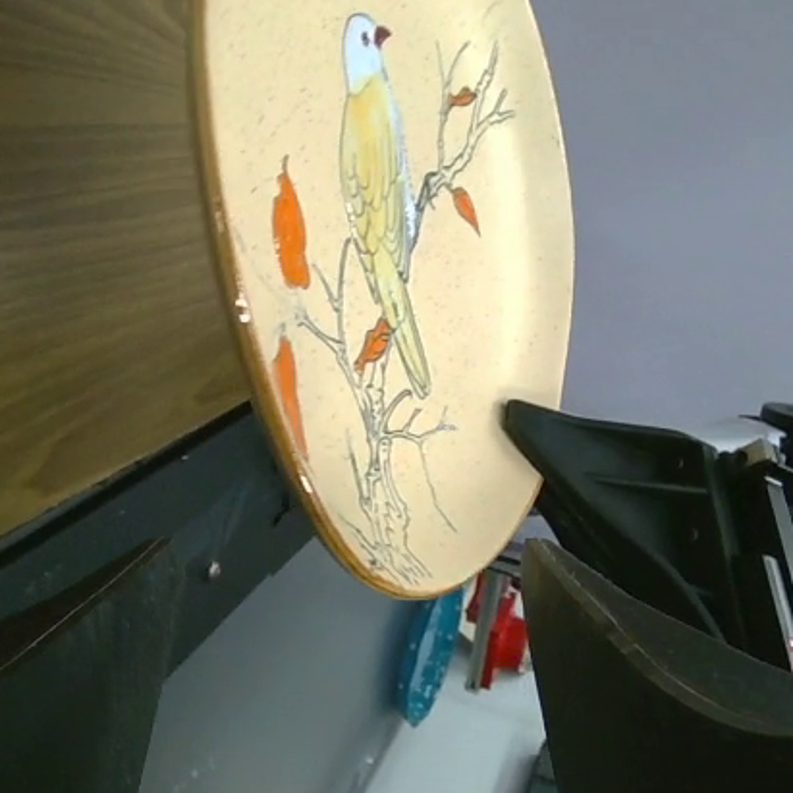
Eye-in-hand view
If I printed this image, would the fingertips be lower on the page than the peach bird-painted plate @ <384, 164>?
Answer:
Yes
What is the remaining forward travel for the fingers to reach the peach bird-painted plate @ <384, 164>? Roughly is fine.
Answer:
About 11 cm
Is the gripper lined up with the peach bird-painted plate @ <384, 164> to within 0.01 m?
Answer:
No
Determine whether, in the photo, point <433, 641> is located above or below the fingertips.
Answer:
Below
